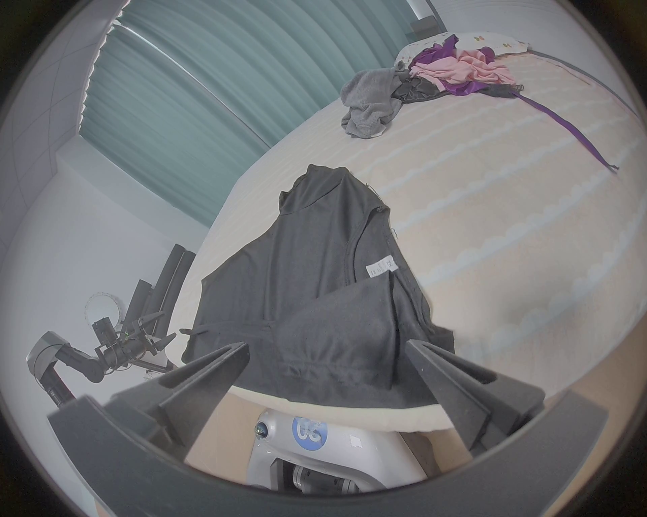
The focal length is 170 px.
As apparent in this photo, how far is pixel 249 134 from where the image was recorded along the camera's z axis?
4.450 feet

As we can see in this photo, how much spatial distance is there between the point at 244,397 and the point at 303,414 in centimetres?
13.0

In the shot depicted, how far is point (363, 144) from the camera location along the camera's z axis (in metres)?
0.345

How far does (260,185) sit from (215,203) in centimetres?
184.1

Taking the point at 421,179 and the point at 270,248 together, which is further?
the point at 270,248

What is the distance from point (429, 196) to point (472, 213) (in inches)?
2.26

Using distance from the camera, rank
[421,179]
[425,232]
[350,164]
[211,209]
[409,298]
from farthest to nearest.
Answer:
[211,209]
[350,164]
[421,179]
[425,232]
[409,298]

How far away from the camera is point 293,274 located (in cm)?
26.5

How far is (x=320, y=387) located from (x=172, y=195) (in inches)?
112.68

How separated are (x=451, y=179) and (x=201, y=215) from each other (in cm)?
288.1

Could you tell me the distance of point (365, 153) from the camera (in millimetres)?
320

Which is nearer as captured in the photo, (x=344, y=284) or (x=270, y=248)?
(x=344, y=284)

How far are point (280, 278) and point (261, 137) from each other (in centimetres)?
169.8

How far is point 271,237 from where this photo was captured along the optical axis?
369 millimetres

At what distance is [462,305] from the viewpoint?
122mm

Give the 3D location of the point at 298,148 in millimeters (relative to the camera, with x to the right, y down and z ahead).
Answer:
(-106, -466, 659)

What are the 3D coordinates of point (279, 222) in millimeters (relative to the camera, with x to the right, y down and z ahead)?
(-93, -77, 365)

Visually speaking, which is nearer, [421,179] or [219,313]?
[421,179]

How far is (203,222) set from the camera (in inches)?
92.54

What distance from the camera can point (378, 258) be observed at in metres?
0.193

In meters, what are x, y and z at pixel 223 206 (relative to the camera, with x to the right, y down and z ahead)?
(-0.708, -0.368, 1.112)

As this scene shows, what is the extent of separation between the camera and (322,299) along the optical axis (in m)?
0.200

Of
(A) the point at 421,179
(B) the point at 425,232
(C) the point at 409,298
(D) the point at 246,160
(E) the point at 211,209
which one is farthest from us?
(E) the point at 211,209
